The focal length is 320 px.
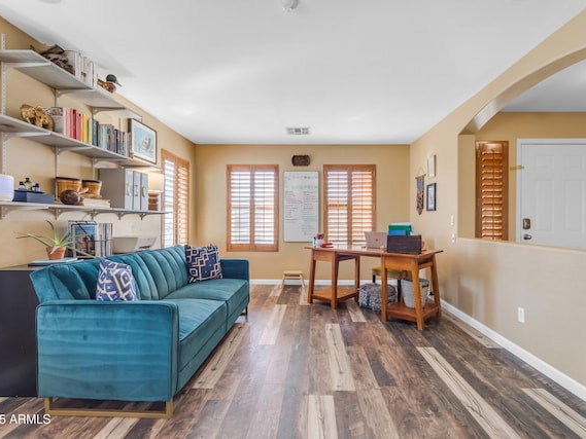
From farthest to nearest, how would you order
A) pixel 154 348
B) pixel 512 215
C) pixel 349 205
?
pixel 349 205, pixel 512 215, pixel 154 348

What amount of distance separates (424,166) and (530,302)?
2.66 m

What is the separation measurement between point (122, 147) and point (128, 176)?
0.27 metres

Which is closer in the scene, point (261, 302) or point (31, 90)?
point (31, 90)

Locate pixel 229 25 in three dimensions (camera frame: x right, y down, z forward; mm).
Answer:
(-430, -1323, 2167)

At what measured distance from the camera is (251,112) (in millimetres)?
3857

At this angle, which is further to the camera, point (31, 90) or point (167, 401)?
point (31, 90)

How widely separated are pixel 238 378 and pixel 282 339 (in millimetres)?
789

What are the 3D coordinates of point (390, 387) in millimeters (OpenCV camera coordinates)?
(673, 1149, 2129)

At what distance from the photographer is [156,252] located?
3.16 m

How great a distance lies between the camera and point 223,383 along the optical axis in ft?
7.37

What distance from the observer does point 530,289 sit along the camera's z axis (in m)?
2.47

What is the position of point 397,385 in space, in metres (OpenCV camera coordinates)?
(0.72, 1.15, 2.15)

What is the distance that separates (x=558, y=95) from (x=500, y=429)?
3.31 meters

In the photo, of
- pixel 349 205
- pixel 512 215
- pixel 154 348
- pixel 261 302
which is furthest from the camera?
pixel 349 205

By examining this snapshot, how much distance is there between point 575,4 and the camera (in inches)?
73.7

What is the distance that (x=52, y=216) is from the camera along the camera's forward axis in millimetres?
2513

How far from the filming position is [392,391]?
2.08m

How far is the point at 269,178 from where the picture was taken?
548cm

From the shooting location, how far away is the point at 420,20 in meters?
2.04

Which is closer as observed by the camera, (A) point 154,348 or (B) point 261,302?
(A) point 154,348

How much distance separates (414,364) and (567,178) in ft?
9.97

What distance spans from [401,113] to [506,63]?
1.34 meters
